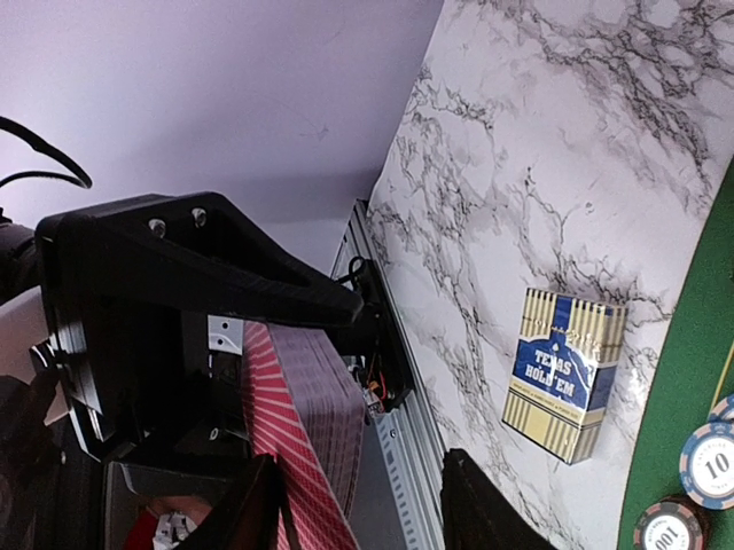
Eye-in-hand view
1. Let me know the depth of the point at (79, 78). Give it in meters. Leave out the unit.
0.373
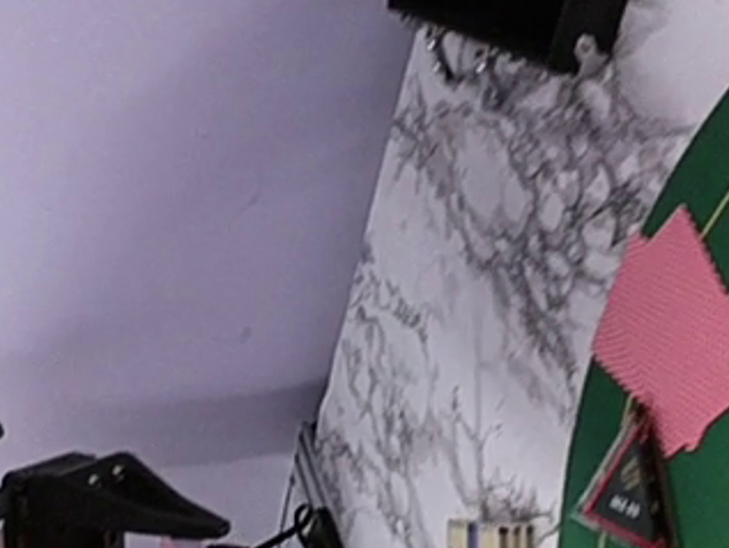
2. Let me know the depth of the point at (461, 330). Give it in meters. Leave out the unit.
0.511
